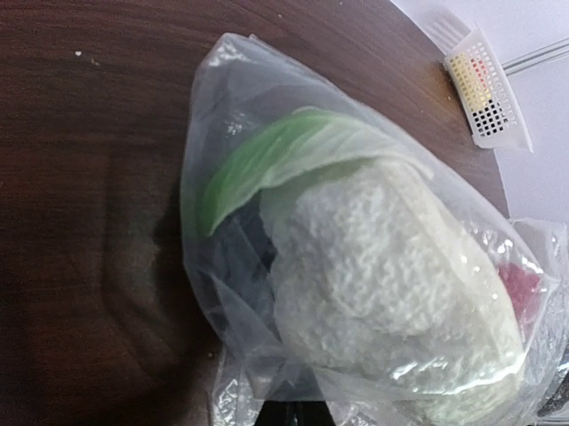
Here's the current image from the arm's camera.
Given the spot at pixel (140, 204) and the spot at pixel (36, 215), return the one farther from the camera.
spot at pixel (140, 204)
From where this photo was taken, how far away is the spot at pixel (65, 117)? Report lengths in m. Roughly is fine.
0.09
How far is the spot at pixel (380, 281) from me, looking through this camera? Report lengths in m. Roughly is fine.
0.08
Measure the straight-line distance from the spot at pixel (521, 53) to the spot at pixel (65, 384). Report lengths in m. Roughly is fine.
0.98
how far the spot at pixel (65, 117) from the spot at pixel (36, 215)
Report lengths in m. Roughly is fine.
0.04
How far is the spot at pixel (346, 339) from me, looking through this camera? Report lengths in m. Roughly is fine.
0.08
